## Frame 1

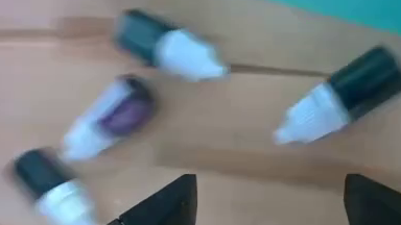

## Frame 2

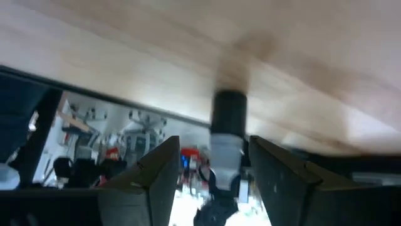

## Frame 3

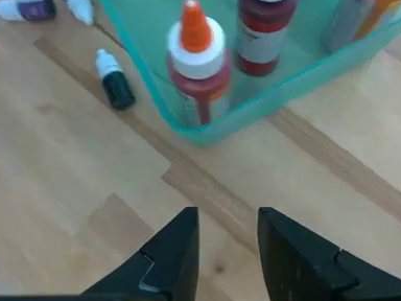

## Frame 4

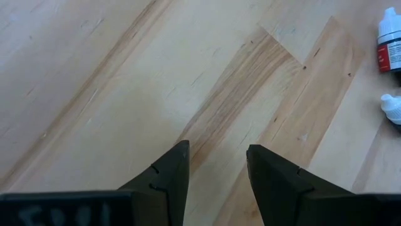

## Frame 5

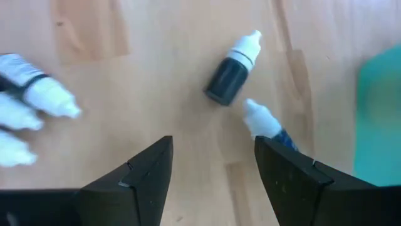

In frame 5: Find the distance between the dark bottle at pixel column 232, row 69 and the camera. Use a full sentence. From where the picture was taken, the dark bottle at pixel column 232, row 69 is about 11.5cm away.
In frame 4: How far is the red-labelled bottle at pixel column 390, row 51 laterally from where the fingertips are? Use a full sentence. The side-to-side move that centers the gripper on the red-labelled bottle at pixel column 390, row 51 is 13.1cm to the right.
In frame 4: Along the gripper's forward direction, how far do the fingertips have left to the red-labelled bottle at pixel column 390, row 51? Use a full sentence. Counting only the direction the gripper points, the red-labelled bottle at pixel column 390, row 51 is ahead of the jaw tips by 6.1cm.
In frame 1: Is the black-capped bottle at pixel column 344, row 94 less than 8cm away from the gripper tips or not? Yes
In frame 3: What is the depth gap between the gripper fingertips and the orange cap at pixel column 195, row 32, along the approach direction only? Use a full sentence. The orange cap at pixel column 195, row 32 lies ahead of the gripper tips, along the gripper axis, by 6.5cm.
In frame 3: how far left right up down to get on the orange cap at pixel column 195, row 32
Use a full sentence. For a straight-on approach to the orange cap at pixel column 195, row 32, shift the end effector 1.4cm to the left and 5.9cm up.
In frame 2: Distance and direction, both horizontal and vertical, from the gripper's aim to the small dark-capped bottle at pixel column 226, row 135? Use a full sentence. Aligning the claw with the small dark-capped bottle at pixel column 226, row 135 in the gripper frame takes 0.3cm to the right and 0.9cm up.
